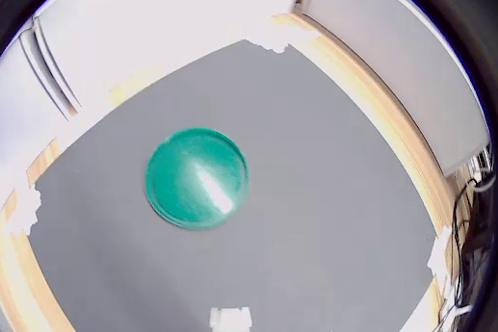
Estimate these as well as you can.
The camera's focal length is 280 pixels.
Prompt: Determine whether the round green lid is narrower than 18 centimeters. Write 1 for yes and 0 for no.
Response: 1

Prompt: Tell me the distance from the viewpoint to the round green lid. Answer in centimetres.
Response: about 23.0 centimeters

